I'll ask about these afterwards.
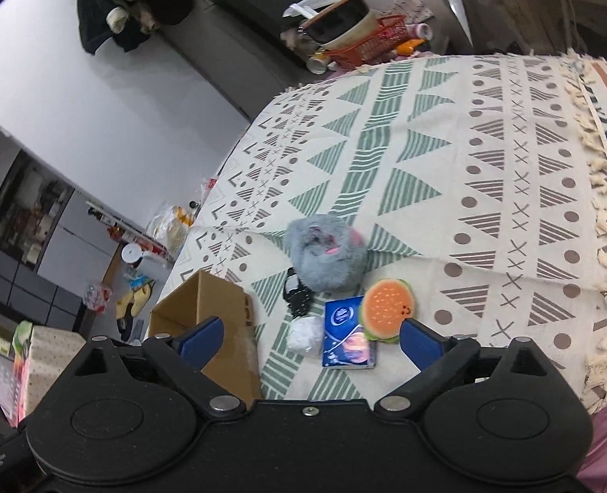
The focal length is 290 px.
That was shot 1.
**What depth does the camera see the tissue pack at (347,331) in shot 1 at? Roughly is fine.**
Approximately 0.27m.

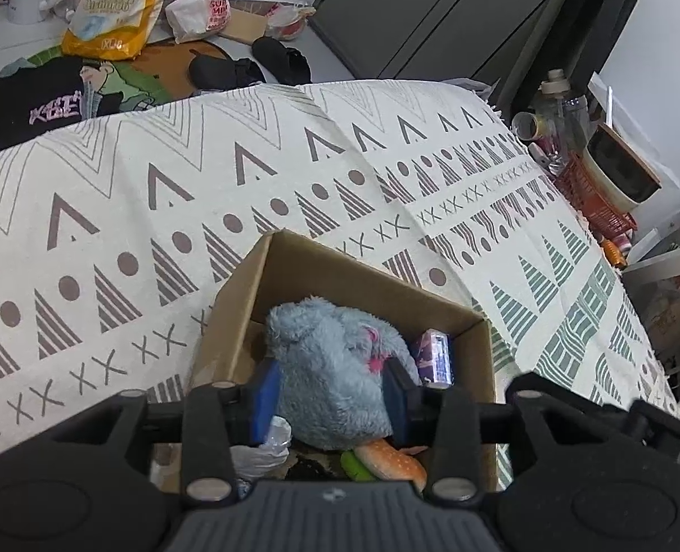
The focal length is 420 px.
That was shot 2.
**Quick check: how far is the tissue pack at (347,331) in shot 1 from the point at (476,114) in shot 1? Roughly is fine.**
Approximately 0.32m.

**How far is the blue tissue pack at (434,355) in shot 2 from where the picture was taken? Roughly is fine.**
Approximately 0.25m.

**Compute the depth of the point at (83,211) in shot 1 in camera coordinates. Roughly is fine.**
Approximately 1.92m.

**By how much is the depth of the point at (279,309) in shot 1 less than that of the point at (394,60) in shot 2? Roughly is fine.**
0.90m.

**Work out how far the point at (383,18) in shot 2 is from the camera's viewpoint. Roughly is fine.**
Approximately 1.23m.

